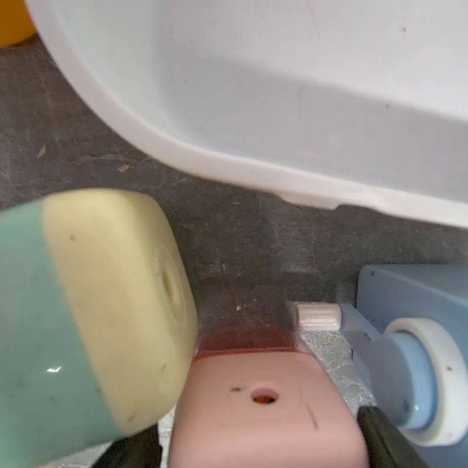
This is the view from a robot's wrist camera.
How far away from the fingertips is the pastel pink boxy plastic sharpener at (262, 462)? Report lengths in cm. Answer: 2.6 cm.
